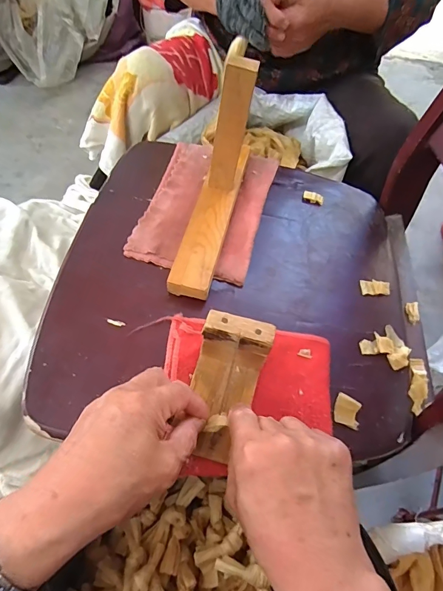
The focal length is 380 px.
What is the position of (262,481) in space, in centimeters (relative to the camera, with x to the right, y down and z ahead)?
(2.6, 11.8, 24.1)

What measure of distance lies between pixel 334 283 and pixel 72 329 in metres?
0.305

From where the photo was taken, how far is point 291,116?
73.3cm

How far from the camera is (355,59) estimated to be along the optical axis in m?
0.686

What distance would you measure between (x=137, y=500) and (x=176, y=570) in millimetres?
194

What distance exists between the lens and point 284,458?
24.6 centimetres

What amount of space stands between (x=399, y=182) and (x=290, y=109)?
0.316 m

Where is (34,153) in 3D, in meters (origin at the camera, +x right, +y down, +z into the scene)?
(-0.589, -0.448, 1.191)

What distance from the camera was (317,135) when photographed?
2.204ft

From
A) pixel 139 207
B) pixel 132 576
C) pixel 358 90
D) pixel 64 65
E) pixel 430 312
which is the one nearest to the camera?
pixel 132 576

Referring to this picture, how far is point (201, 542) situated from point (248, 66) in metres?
0.485

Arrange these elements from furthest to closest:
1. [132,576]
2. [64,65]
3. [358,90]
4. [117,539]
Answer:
1. [64,65]
2. [358,90]
3. [117,539]
4. [132,576]

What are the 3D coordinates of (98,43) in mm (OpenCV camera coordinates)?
(-466, -956, 1436)

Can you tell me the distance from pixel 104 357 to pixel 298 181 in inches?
14.56

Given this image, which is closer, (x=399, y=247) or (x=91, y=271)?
(x=91, y=271)

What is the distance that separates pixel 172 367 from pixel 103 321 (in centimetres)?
9.3

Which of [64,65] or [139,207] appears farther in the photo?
[64,65]

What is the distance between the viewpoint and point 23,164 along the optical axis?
3.869 ft

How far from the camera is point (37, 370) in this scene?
372 millimetres

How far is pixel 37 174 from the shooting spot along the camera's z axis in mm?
1170

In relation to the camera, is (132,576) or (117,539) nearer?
(132,576)

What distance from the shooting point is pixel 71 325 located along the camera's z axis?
403 mm

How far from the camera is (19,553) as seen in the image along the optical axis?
0.196 meters
